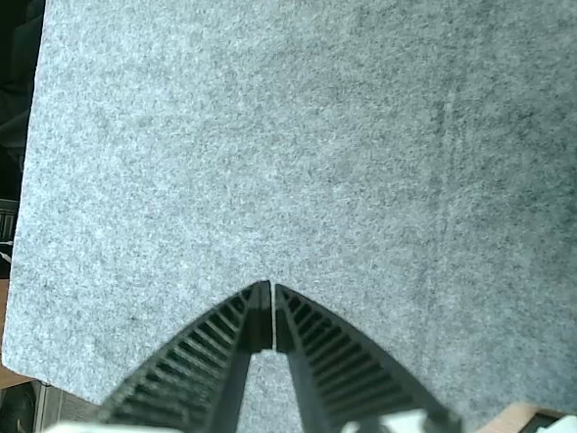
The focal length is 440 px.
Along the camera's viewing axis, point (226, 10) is 13.0 inches out.
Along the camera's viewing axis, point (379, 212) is 10.6 inches out.
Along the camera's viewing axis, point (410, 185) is 10.3 inches out.
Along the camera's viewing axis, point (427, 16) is 10.4 inches out.
